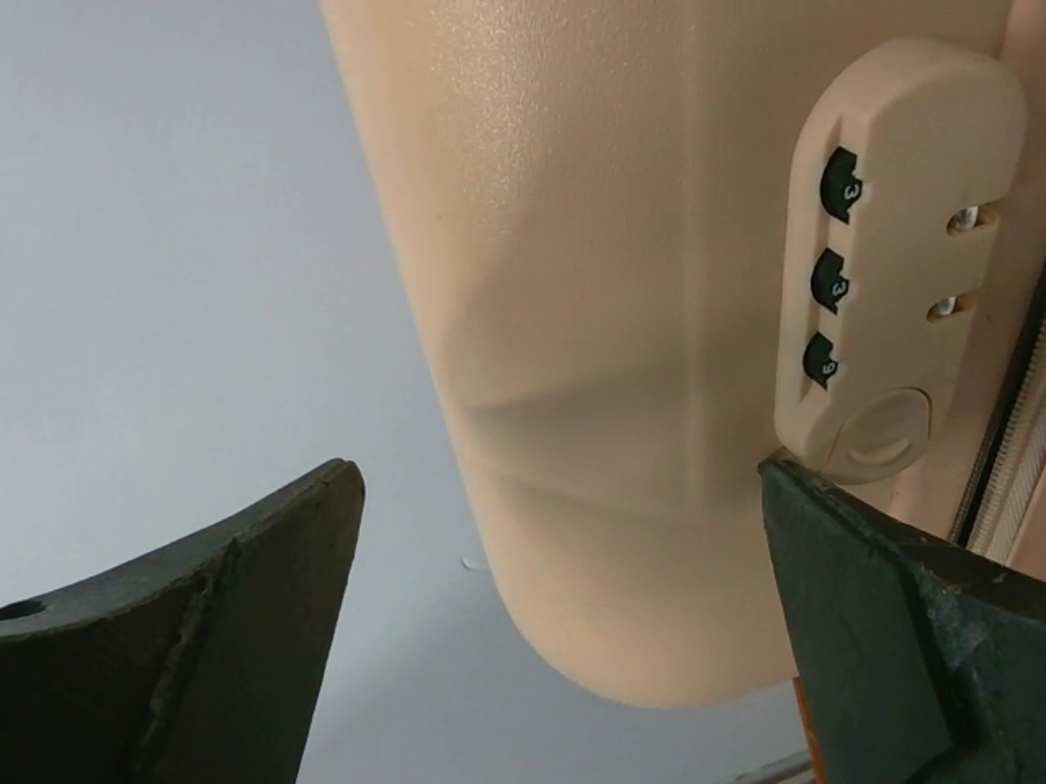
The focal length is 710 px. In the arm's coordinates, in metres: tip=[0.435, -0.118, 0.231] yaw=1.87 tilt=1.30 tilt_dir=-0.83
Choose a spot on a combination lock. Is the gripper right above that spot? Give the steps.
Combination lock: pixel (885, 245)
Spot straight below the gripper: (620, 466)
Gap right in the picture ≈ -0.018 m (measured in the arm's xy plane; from this camera angle, the point appears right of the landing spot)
Gap up in the picture ≈ 0.040 m
Picture right, in the arm's axes = (cos(yaw), sin(yaw)) = (cos(1.87), sin(1.87)) = (-0.295, 0.956)
Picture up, in the arm's axes = (-sin(yaw), cos(yaw)) = (-0.956, -0.295)
Move = gap right · picture right + gap up · picture up = -0.018 · (-0.295, 0.956) + 0.040 · (-0.956, -0.295) = (-0.033, -0.029) m
Target = tip + move = (0.435, -0.118) + (-0.033, -0.029) = (0.402, -0.147) m
Distance to move = √((-0.033)² + (-0.029)²) = 0.044 m
Lined up (within 0.02 m)? 0.044 ≥ 0.02, so no
